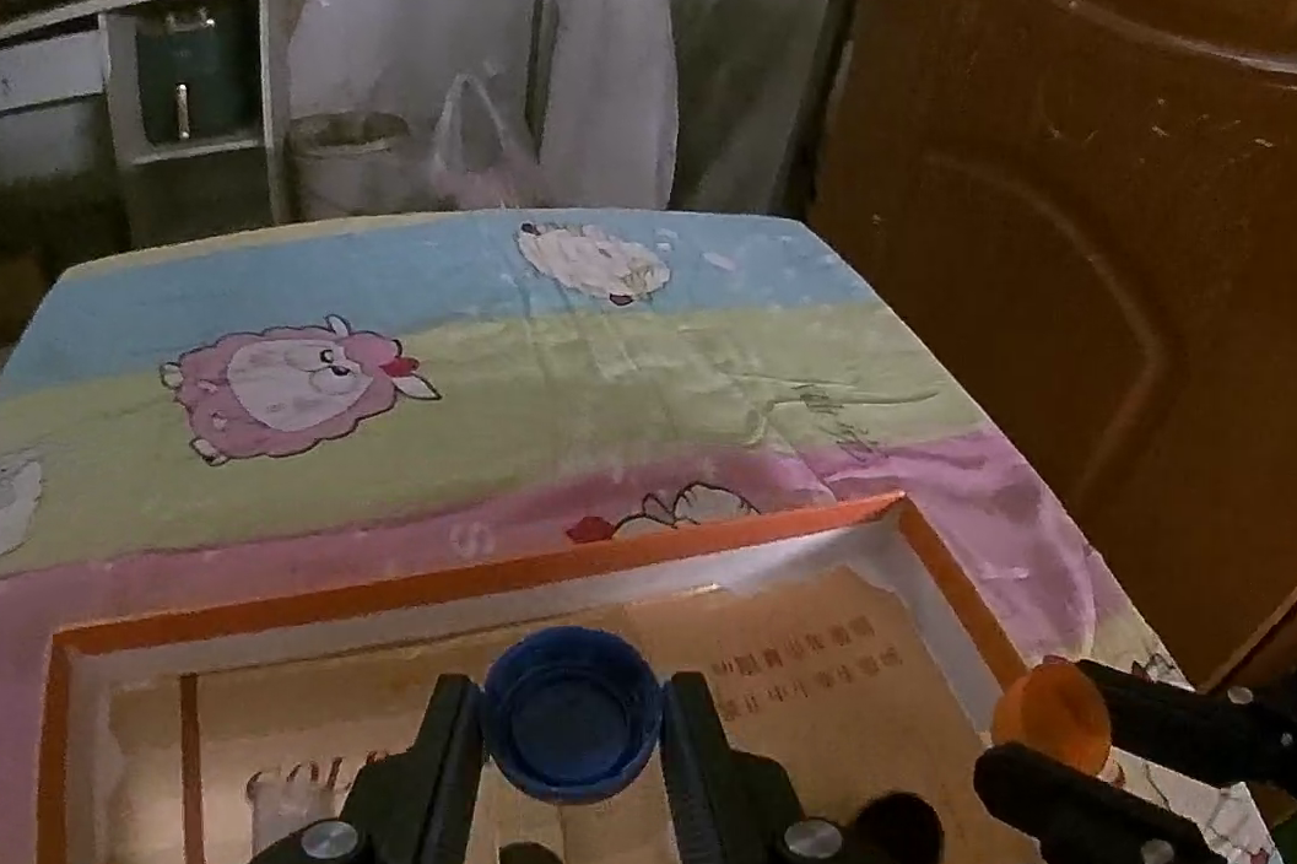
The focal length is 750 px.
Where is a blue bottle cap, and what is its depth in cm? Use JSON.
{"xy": [572, 724], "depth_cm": 12.1}
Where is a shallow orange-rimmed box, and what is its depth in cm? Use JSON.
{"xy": [461, 583], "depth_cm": 22.7}
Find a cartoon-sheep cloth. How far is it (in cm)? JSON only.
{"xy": [461, 368], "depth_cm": 34.9}
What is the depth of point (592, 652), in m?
0.124
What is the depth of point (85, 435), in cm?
29.5
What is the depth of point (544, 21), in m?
1.603
